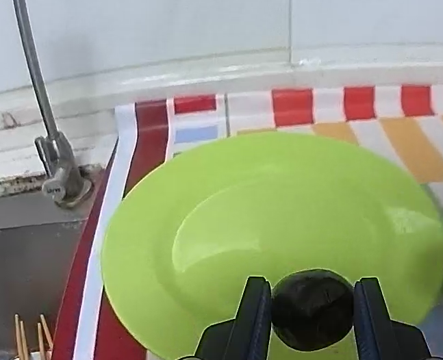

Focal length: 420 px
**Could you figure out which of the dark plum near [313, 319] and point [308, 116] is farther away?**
Point [308, 116]

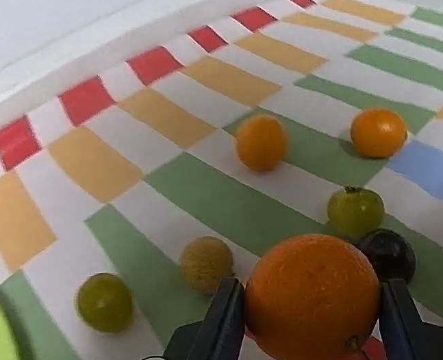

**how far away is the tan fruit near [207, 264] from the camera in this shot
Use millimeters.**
Approx. 191 millimeters

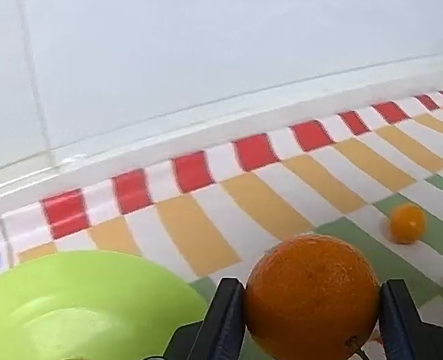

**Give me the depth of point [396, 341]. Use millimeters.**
Approx. 90 millimeters

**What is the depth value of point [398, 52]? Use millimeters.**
Approx. 534 millimeters

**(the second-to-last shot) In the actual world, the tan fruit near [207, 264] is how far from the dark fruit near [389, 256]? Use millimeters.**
Approx. 82 millimeters

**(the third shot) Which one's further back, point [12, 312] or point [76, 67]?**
Point [76, 67]

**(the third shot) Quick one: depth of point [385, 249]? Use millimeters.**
Approx. 325 millimeters

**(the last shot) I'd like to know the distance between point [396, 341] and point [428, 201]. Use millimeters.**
Approx. 324 millimeters

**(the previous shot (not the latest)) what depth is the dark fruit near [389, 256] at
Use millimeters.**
Approx. 172 millimeters

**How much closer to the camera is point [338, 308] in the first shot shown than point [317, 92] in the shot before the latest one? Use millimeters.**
207 millimeters

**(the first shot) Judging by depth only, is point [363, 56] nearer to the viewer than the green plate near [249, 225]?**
No

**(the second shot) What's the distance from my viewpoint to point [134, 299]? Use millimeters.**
Approx. 206 millimeters

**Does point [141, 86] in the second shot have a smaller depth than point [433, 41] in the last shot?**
Yes

